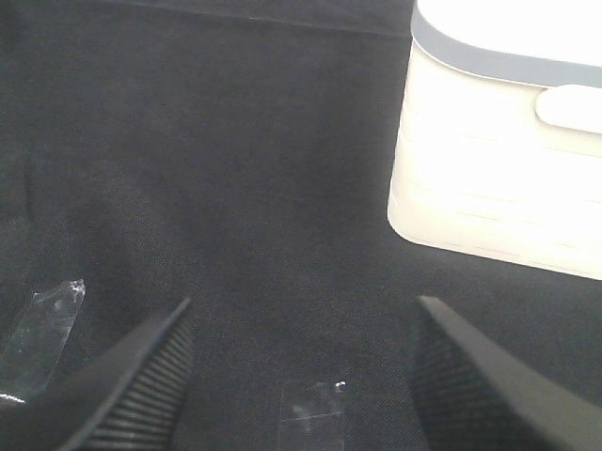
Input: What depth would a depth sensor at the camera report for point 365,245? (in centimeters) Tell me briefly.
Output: I'd say 42.3cm.
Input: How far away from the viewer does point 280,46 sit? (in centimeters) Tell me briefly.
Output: I'd say 61.6cm.
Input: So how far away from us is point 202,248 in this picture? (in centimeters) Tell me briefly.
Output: Roughly 41.6cm.
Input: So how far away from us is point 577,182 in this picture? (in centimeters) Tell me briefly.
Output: The camera is 32.2cm from point 577,182.
